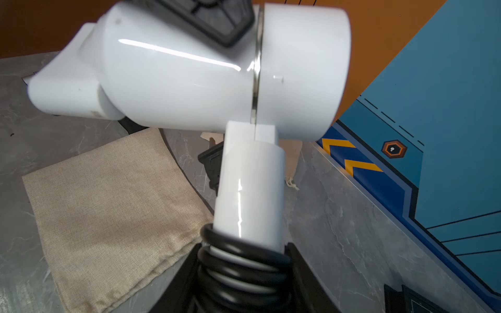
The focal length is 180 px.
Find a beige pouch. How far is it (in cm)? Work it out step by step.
Pixel: (120, 211)
Edges: (94, 149), (146, 285)
Span in pixels = sqrt((146 - 94)^2 + (285 - 149)^2) = 146 px
Real span ≈ 24.4 cm
Distance = focal length * real span / span in pixels = 180 * 24.4 / 146 = 30.1 cm
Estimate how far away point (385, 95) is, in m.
0.379
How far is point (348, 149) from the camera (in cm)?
48.6
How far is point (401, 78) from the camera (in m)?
0.349
